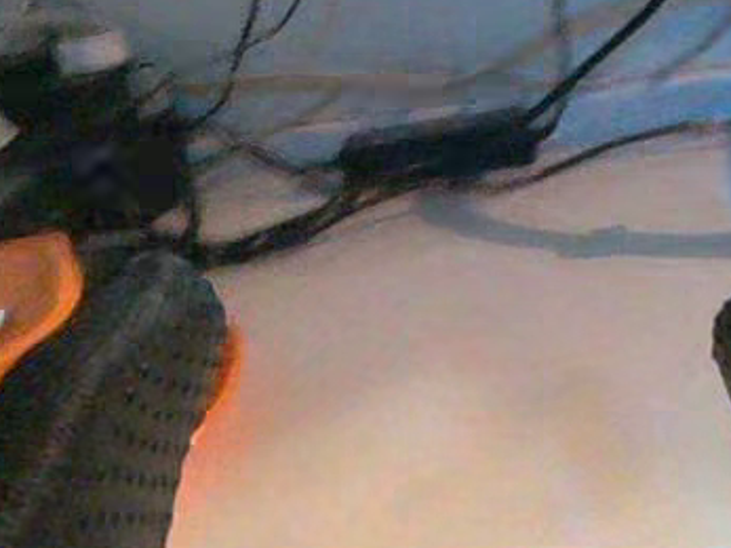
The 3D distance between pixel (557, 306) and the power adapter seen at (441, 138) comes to 8.5 inches.
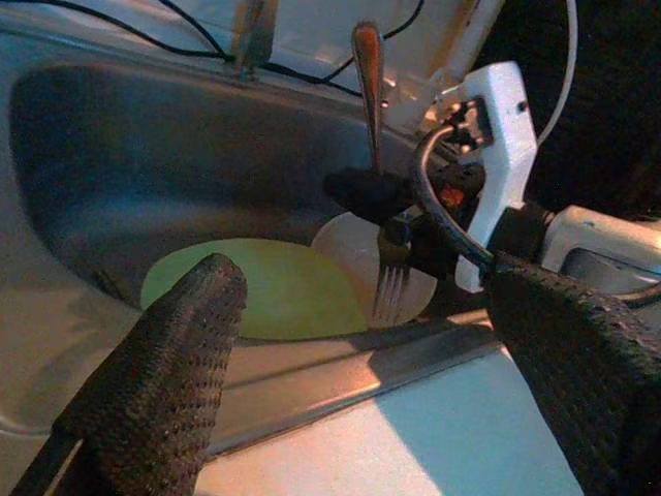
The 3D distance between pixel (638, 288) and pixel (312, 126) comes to 16.0 inches.
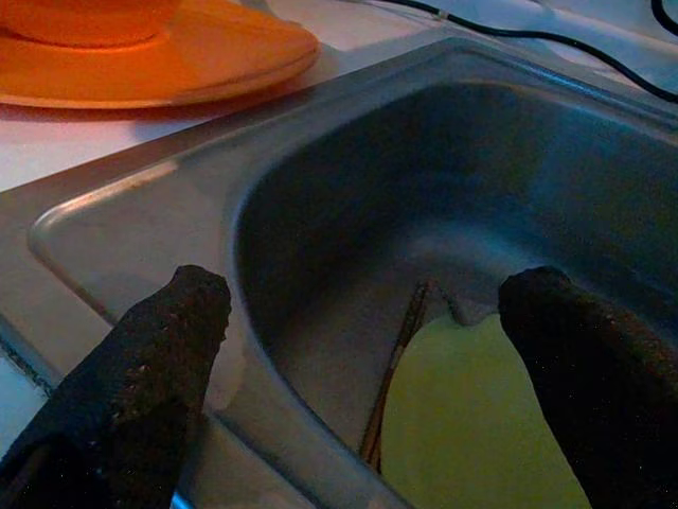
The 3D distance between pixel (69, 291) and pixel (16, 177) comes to 2.6 inches.
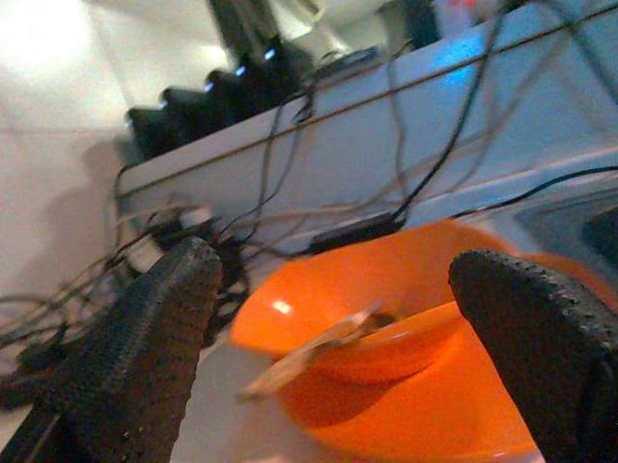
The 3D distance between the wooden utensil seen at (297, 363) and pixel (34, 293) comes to 21.0 inches.
